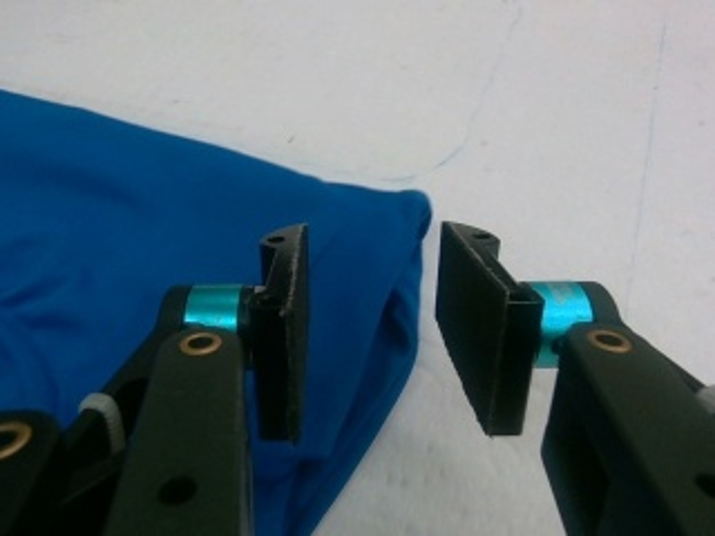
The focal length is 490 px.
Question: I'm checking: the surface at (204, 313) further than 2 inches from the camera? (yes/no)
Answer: yes

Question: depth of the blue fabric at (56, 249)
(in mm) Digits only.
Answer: 190

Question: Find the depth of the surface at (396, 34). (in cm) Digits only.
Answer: 27

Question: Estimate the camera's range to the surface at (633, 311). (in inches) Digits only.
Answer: 6

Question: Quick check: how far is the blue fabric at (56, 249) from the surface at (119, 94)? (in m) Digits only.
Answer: 0.11

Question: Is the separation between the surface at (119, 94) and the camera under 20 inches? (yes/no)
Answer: yes

